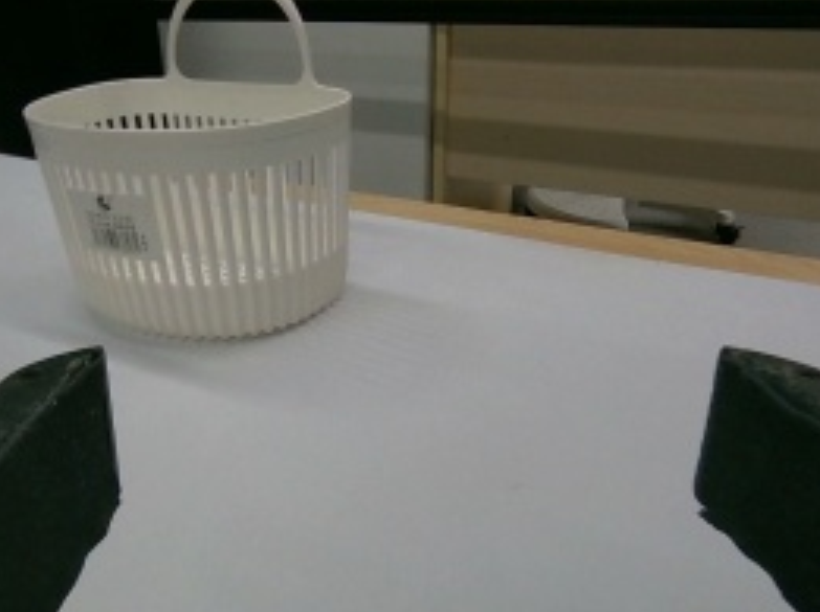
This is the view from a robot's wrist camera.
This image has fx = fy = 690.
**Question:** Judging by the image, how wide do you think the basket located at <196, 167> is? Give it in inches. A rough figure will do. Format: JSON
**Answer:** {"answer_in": 6}

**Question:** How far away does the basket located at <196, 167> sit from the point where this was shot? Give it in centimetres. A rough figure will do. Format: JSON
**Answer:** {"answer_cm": 28}

